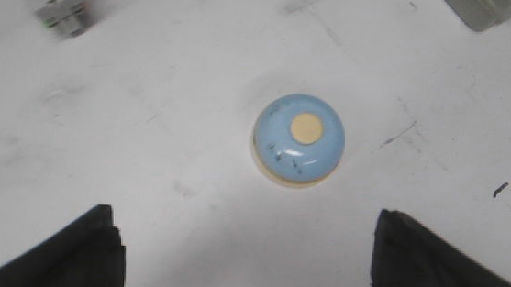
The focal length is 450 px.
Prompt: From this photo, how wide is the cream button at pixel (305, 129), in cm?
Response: approx. 2.0 centimeters

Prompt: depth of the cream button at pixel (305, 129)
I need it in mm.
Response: approx. 268 millimeters

